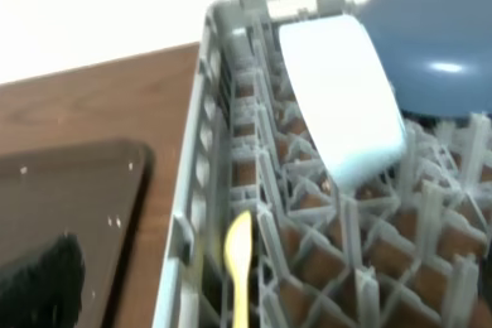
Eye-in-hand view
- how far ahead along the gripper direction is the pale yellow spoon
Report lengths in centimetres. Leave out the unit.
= 17.1
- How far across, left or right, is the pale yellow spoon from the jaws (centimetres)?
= 2.9 to the left
